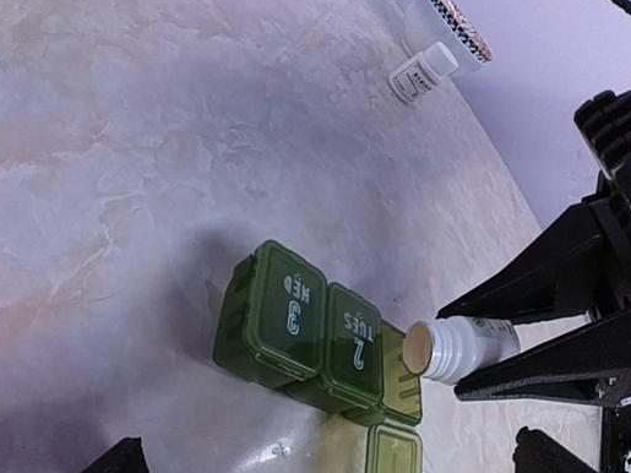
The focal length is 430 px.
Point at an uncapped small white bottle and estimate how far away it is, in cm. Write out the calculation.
Position in the image: (472, 344)
Edge pixels: (461, 316), (461, 379)
Size in the image = 379 - 316 = 63 px
True size: about 2.5 cm
Depth = focal length * true size / size in the image = 430 * 2.5 / 63 = 17.1 cm
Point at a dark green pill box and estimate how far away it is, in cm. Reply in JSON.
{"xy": [302, 329], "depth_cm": 13.3}
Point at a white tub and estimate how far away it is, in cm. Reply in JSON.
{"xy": [453, 27], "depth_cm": 40.6}
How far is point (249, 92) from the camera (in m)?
0.212
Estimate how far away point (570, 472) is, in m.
0.070
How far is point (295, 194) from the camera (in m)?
0.203
